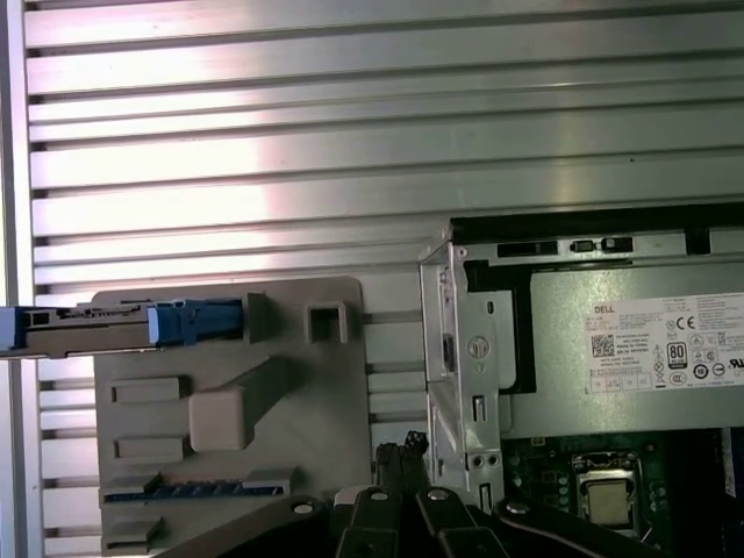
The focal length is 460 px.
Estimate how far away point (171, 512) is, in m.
0.360
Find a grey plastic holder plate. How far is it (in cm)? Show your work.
Pixel: (314, 433)
Edge pixels: (96, 400), (365, 384)
Size in pixels = sqrt((365 - 96)^2 + (400 - 384)^2) = 269 px
Physical size: about 21.6 cm
Depth = focal length * physical size / size in pixels = 460 * 21.6 / 269 = 36.9 cm
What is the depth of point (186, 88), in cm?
37.8
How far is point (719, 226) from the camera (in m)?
0.201
